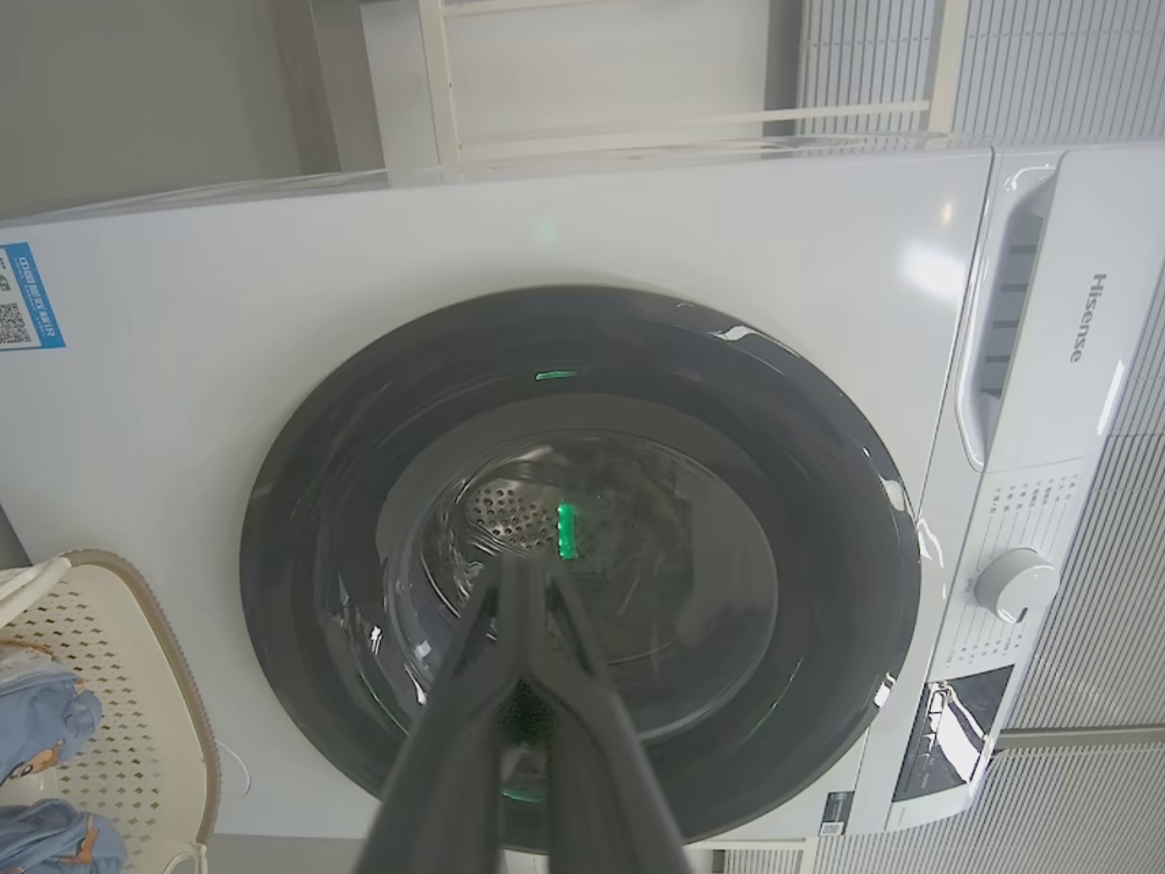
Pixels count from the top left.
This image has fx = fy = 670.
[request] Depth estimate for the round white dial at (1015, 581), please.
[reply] I'd say 49.1 cm.
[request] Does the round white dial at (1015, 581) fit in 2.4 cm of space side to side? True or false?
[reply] False.
